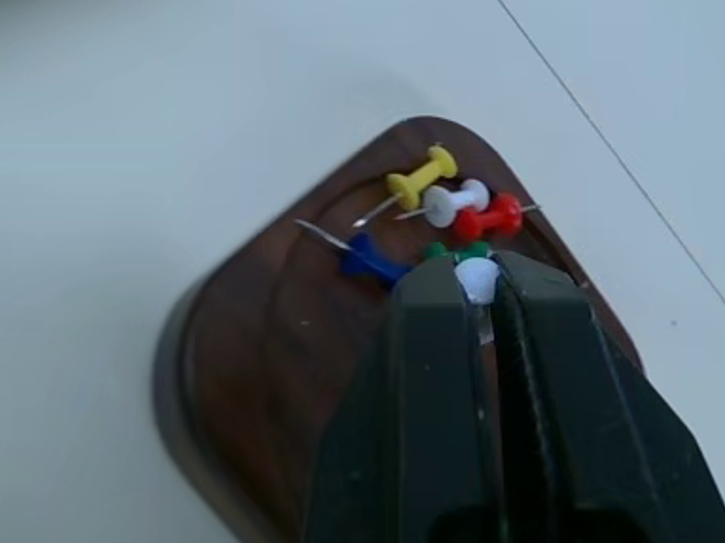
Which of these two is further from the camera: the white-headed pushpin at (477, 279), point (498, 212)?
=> point (498, 212)
